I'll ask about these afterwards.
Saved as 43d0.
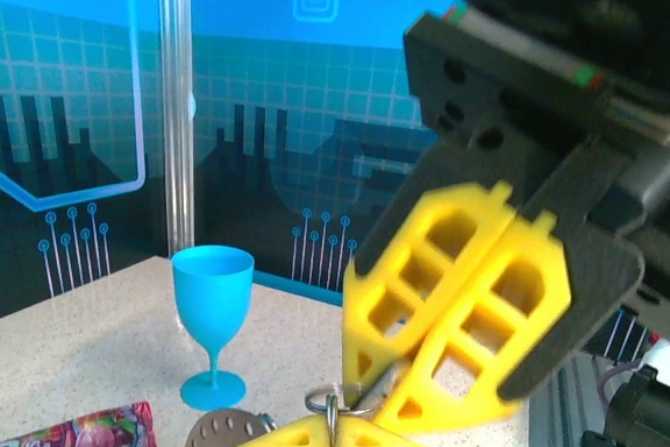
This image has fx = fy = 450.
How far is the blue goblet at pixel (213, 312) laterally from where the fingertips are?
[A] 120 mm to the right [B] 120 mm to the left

B

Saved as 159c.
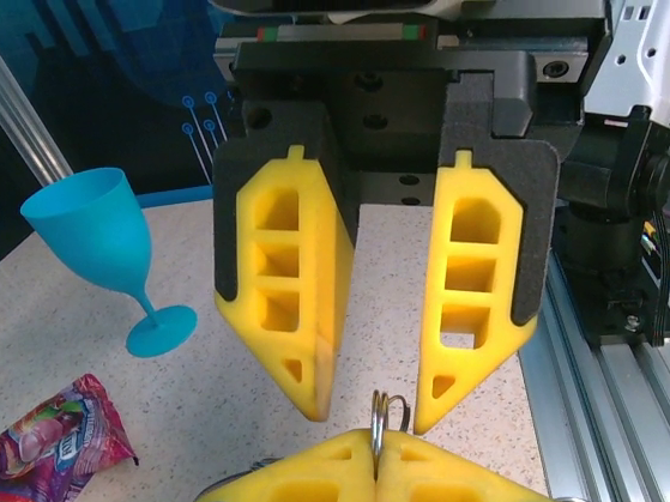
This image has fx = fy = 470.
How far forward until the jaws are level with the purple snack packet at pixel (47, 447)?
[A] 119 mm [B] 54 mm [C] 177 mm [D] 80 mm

C

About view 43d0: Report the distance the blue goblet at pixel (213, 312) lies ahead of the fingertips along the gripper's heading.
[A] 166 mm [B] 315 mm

B

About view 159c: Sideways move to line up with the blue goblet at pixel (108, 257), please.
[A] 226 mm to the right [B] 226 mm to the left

B

